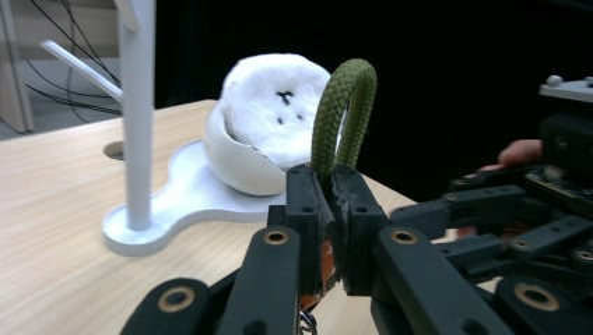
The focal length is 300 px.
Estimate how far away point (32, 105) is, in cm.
156.6
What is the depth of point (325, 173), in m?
0.10
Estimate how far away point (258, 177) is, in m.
0.32
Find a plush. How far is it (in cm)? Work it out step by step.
Location: (274, 83)
Edge pixels: (259, 150), (282, 53)
Apparent size = √((282 − 259)² + (150 − 53)²) = 100 px
Actual size ≈ 11.1 cm
Depth = focal length × actual size ÷ apparent size = 300 × 11.1 ÷ 100 = 33.3 cm
